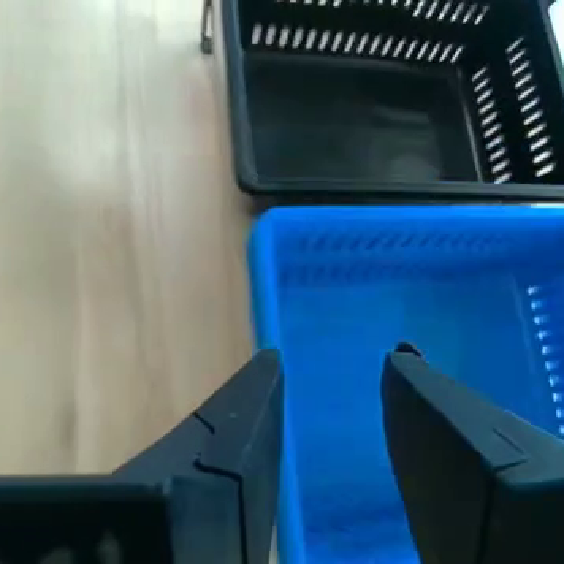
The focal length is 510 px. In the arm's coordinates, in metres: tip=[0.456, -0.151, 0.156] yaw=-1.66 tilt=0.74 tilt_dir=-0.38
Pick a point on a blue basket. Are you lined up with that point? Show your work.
Blue basket: pixel (452, 325)
Spot straight below the gripper: (226, 420)
Error right in the picture ~ 0.128 m
Error up in the picture ~ 0.055 m
Picture right, in the arm's axes = (cos(yaw), sin(yaw)) = (cos(-1.66), sin(-1.66)) = (-0.089, -0.996)
Picture up, in the arm's axes = (-sin(yaw), cos(yaw)) = (0.996, -0.089)
Move = error right * picture right + error up * picture up = 0.128 * (-0.089, -0.996) + 0.055 * (0.996, -0.089) = (0.043, -0.132) m
Target = tip + move = (0.456, -0.151) + (0.043, -0.132) = (0.499, -0.283) m
Distance to move = sqrt(0.043**2 + (-0.132)**2) = 0.139 m
Lined up (within 0.02 m)? 0.139 >= 0.02, so no
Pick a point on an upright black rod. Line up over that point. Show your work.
Upright black rod: pixel (206, 18)
Spot straight below the gripper: (226, 420)
Error right in the picture ~ -0.024 m
Error up in the picture ~ 0.228 m
Picture right, in the arm's axes = (cos(yaw), sin(yaw)) = (cos(-1.66), sin(-1.66)) = (-0.089, -0.996)
Picture up, in the arm's axes = (-sin(yaw), cos(yaw)) = (0.996, -0.089)
Move = error right * picture right + error up * picture up = -0.024 * (-0.089, -0.996) + 0.228 * (0.996, -0.089) = (0.229, 0.004) m
Target = tip + move = (0.456, -0.151) + (0.229, 0.004) = (0.685, -0.147) m
Distance to move = sqrt(0.229**2 + 0.004**2) = 0.229 m
Already lined up (within 0.02 m)? 0.229 >= 0.02, so no
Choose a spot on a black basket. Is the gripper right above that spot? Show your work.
Black basket: pixel (406, 103)
Spot straight below the gripper: (226, 420)
Error right in the picture ~ 0.104 m
Error up in the picture ~ 0.195 m
Picture right, in the arm's axes = (cos(yaw), sin(yaw)) = (cos(-1.66), sin(-1.66)) = (-0.089, -0.996)
Picture up, in the arm's axes = (-sin(yaw), cos(yaw)) = (0.996, -0.089)
Move = error right * picture right + error up * picture up = 0.104 * (-0.089, -0.996) + 0.195 * (0.996, -0.089) = (0.185, -0.121) m
Target = tip + move = (0.456, -0.151) + (0.185, -0.121) = (0.641, -0.272) m
Distance to move = sqrt(0.185**2 + (-0.121)**2) = 0.221 m
Lined up (within 0.02 m)? 0.221 >= 0.02, so no
